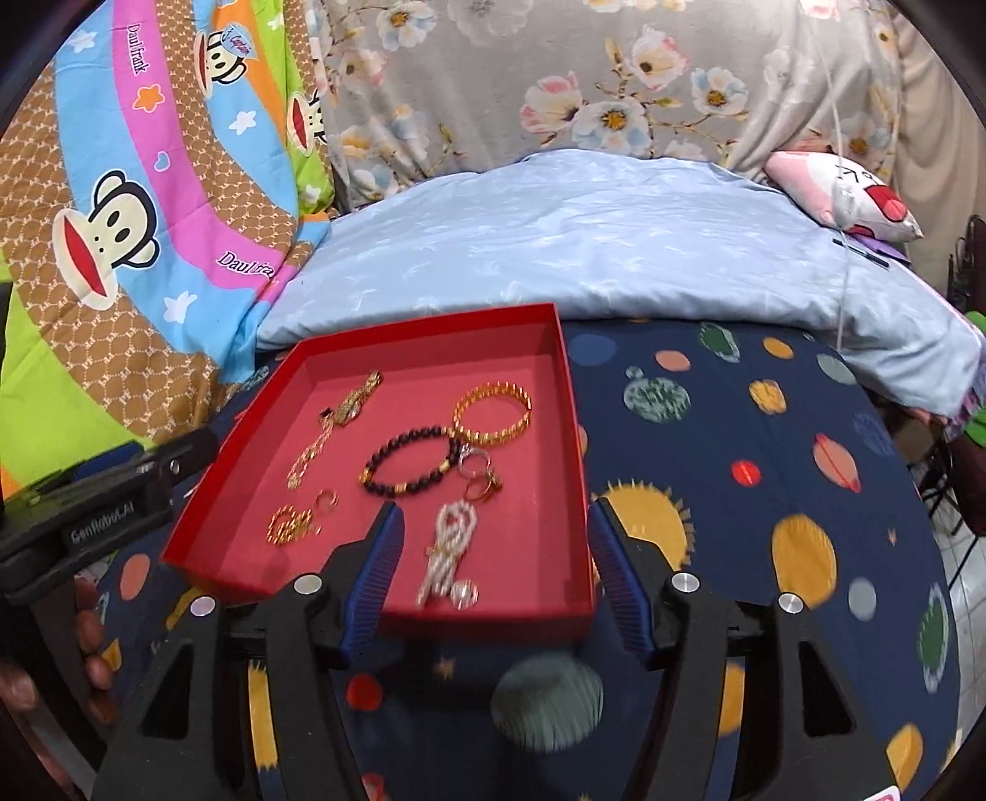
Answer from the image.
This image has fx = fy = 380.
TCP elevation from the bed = 7 centimetres
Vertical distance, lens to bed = 18 centimetres
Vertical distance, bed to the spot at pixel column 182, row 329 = 8 centimetres
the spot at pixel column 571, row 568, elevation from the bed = 0 centimetres
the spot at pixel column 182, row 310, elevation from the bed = 10 centimetres
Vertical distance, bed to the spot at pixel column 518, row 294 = 3 centimetres
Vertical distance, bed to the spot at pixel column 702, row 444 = 0 centimetres
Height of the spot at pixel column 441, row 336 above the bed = 3 centimetres
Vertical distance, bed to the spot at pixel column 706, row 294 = 3 centimetres
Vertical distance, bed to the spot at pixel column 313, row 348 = 4 centimetres
